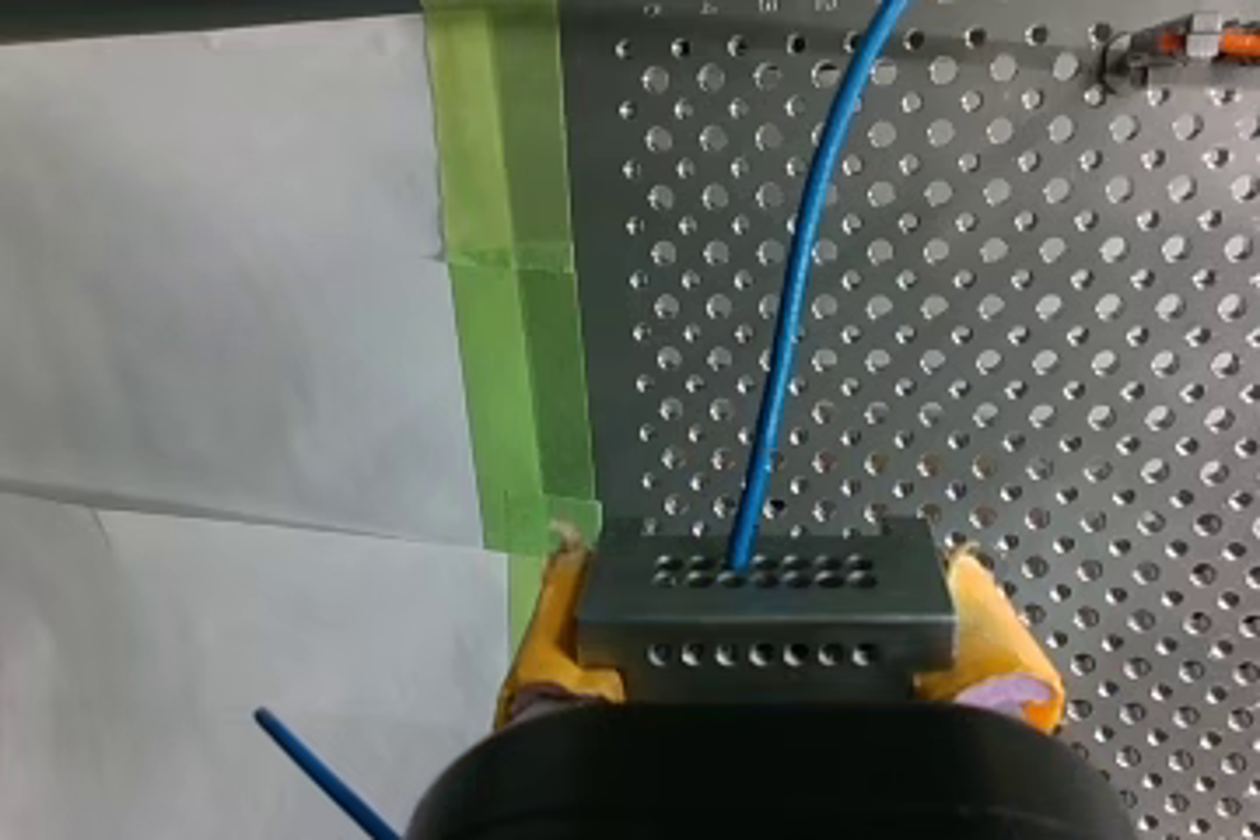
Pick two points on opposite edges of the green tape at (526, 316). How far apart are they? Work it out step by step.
Real span: about 4.8 cm
Opposite edges: (456, 321), (575, 311)
Span in the image = sqrt((575 - 456)^2 + (321 - 311)^2) = 119 px
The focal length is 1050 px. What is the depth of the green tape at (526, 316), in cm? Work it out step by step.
Depth = focal length * real span / span in the image = 1050 * 4.8 / 119 = 42.4 cm
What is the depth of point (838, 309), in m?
0.39
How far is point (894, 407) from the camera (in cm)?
39.4
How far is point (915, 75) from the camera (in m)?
0.36
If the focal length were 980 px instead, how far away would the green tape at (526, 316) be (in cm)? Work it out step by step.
Depth = focal length * real span / span in the image = 980 * 4.8 / 119 = 39.5 cm
